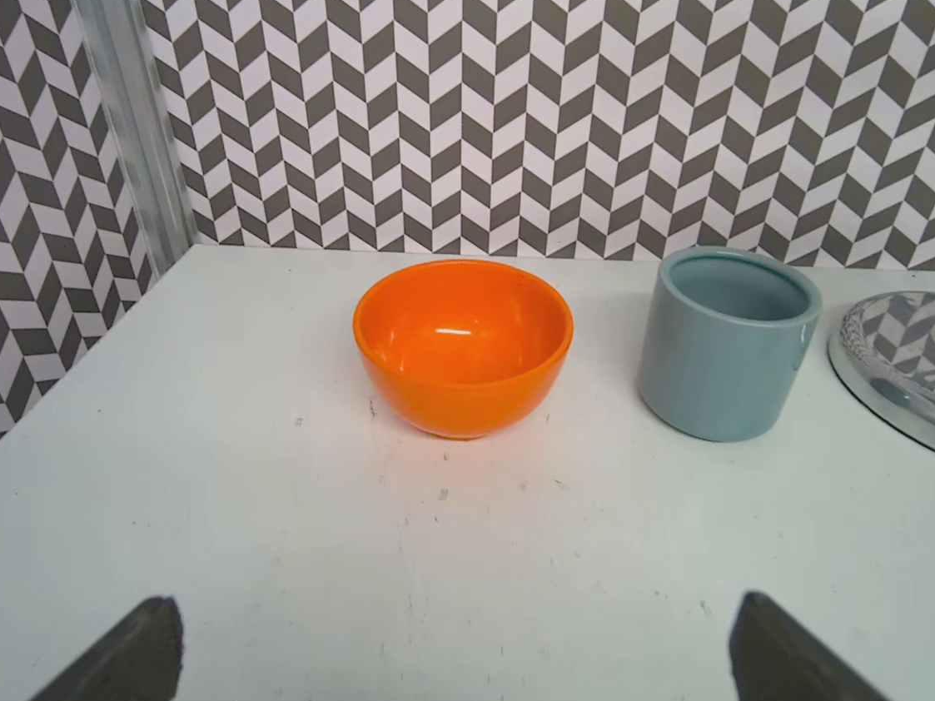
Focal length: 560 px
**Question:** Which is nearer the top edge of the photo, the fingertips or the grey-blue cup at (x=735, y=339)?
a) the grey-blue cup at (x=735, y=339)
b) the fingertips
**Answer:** a) the grey-blue cup at (x=735, y=339)

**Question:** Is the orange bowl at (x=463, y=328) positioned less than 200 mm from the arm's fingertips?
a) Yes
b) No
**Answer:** b) No

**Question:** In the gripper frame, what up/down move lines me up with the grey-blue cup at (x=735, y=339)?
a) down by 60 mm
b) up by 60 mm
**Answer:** a) down by 60 mm

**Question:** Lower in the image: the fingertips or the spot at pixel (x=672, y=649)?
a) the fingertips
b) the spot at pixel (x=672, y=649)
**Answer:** b) the spot at pixel (x=672, y=649)

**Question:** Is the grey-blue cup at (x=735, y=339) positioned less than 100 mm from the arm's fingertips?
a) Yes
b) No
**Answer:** b) No

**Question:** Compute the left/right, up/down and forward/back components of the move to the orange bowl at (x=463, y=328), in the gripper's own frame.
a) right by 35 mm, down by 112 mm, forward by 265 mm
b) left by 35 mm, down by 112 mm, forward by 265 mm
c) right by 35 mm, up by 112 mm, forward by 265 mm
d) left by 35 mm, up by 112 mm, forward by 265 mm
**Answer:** a) right by 35 mm, down by 112 mm, forward by 265 mm

